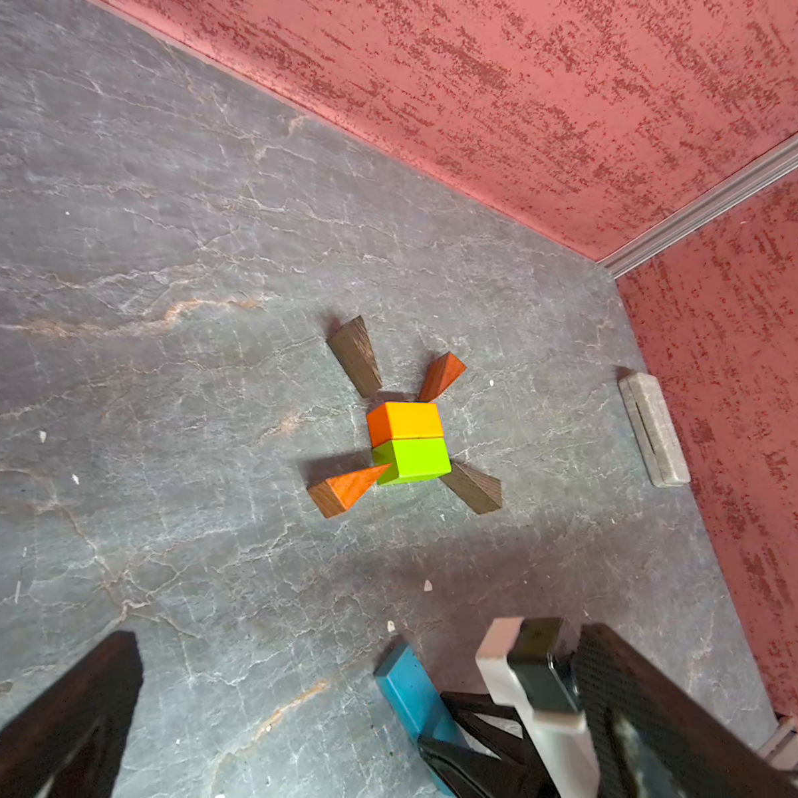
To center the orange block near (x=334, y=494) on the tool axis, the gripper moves 1.7 centimeters left and 11.3 centimeters down.
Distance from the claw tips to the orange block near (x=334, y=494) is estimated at 22.2 centimeters.
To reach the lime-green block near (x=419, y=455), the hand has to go right.
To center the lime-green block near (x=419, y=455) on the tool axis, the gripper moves 5.1 centimeters right and 12.2 centimeters down.
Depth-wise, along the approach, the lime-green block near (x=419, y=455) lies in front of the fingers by 25.0 centimeters.
